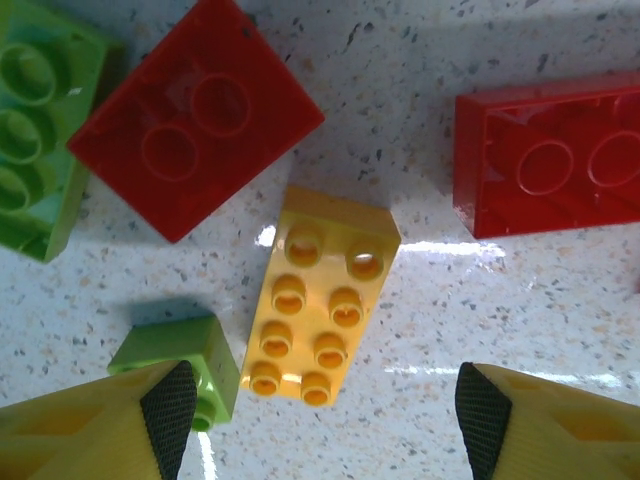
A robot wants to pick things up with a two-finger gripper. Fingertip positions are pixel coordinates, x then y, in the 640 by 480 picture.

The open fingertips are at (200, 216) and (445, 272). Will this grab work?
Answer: Yes

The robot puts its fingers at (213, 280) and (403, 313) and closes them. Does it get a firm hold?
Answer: Yes

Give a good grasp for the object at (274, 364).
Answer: [[224, 275], [393, 313]]

